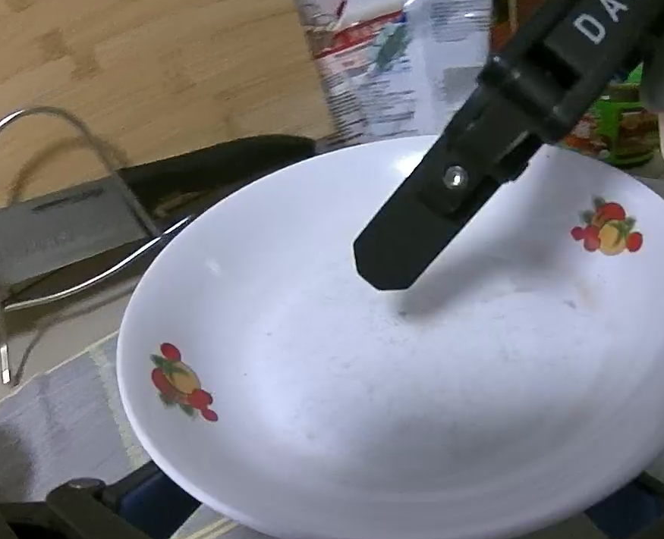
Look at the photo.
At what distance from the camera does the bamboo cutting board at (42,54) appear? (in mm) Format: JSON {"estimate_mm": 310}
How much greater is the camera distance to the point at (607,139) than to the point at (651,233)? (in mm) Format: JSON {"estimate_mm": 216}
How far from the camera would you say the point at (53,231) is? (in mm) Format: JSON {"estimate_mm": 320}
